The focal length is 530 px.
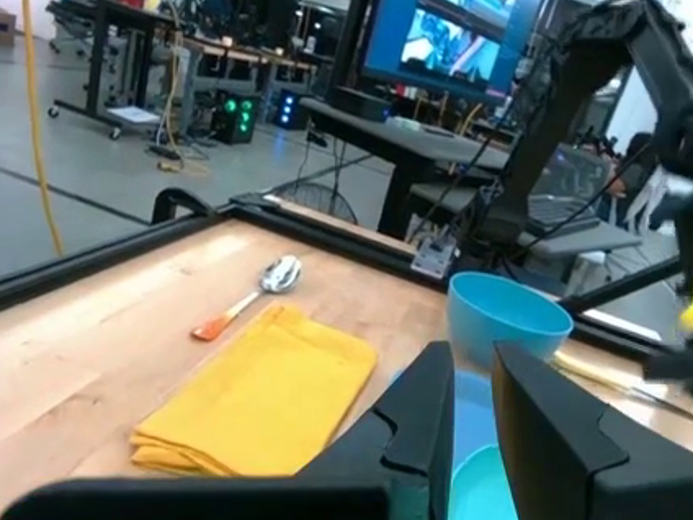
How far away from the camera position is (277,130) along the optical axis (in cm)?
583.1

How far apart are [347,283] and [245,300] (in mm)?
171

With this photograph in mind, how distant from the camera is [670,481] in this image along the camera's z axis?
1.58 inches

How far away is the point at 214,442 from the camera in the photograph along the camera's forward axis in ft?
1.26

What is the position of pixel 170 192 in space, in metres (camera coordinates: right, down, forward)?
(-0.252, -0.098, 0.811)

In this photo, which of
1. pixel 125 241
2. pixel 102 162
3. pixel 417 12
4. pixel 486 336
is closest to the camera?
pixel 486 336

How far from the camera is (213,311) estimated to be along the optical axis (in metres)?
0.58

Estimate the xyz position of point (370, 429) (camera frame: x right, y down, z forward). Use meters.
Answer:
(0.003, 0.022, 0.070)

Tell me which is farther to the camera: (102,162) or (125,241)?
(102,162)

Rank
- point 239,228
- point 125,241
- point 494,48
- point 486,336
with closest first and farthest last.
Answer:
1. point 486,336
2. point 125,241
3. point 239,228
4. point 494,48

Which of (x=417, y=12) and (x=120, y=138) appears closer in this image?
(x=417, y=12)

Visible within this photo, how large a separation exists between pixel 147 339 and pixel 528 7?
1608 mm

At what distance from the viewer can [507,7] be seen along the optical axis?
154.8 centimetres

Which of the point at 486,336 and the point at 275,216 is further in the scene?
the point at 275,216

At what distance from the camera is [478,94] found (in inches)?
65.38

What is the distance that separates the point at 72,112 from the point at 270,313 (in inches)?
193.13

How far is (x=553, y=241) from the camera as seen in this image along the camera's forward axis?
1040 millimetres

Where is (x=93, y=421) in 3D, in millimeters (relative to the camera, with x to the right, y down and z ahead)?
(-175, 113, 395)

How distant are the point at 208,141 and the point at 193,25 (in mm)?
1024

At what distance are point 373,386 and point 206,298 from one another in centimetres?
21.3

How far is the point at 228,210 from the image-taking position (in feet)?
2.79

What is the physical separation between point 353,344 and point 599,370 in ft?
1.18

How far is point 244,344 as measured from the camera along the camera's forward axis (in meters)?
0.52
